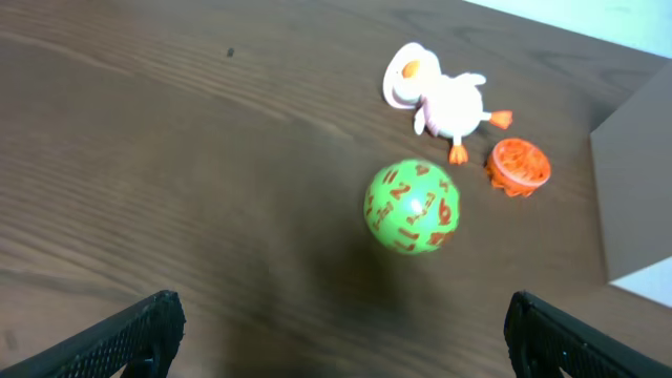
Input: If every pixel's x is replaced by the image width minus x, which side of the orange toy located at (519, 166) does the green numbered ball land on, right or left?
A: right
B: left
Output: A
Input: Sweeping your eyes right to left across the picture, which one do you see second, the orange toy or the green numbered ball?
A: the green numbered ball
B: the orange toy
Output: A
